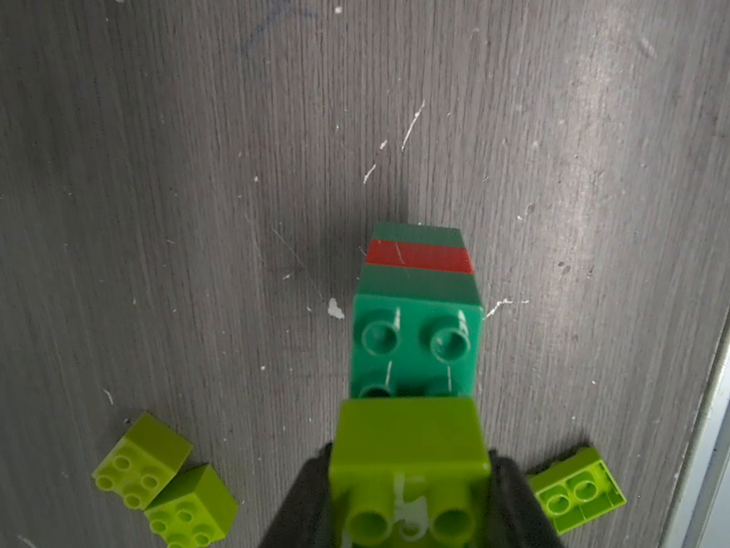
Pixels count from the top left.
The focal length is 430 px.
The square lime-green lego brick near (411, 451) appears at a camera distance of 8.5 centimeters.
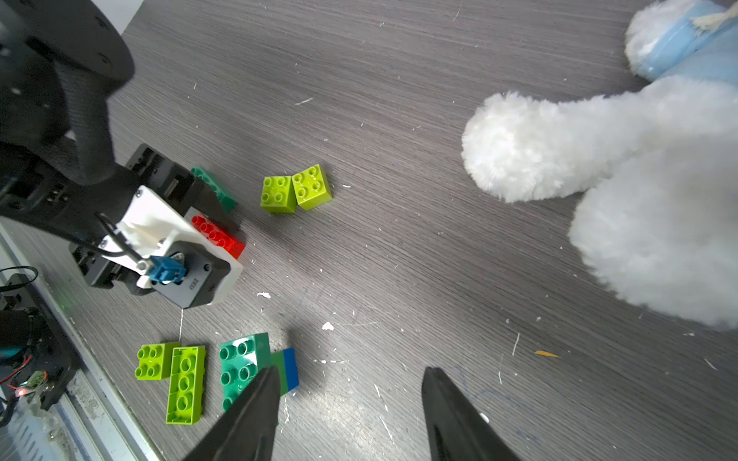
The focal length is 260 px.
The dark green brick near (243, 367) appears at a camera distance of 18.8 centimeters.
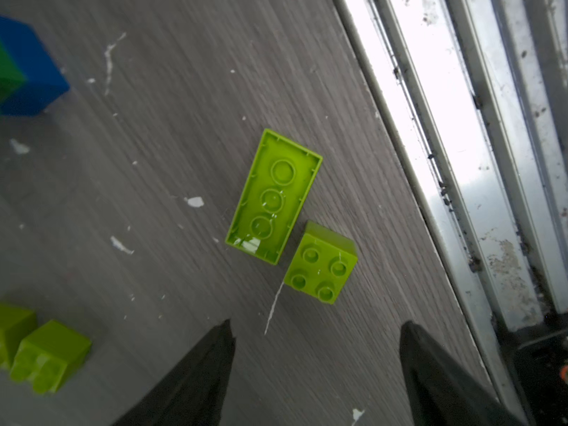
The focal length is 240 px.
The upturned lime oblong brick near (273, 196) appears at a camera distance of 13.3 centimeters.
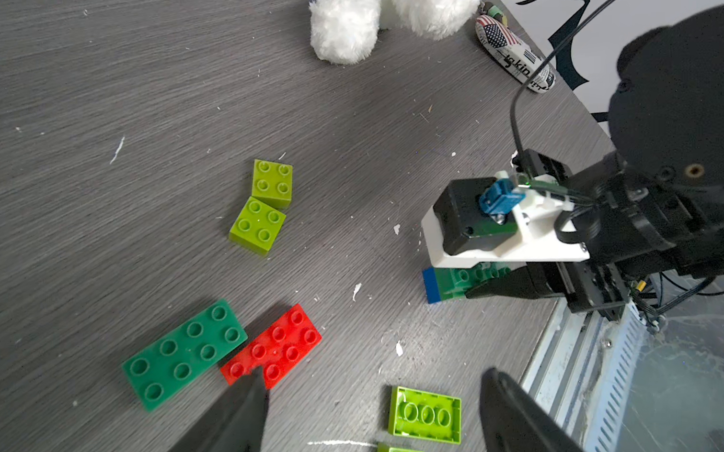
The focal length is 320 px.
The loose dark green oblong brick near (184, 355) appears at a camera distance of 20.6 centimeters.
